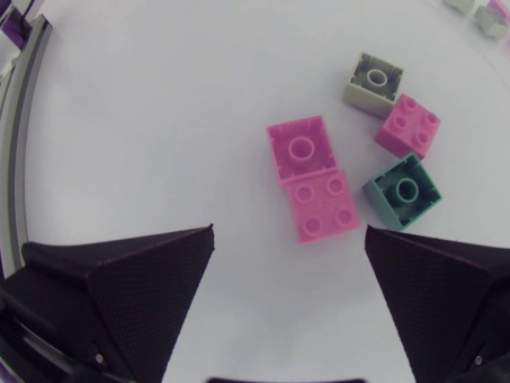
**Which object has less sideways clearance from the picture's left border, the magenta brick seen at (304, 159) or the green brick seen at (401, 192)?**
The magenta brick

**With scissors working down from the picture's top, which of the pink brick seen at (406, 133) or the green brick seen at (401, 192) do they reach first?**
The pink brick

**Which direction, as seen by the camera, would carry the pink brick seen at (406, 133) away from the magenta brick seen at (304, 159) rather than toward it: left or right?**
Right

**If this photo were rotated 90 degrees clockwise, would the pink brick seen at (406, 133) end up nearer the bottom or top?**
Bottom

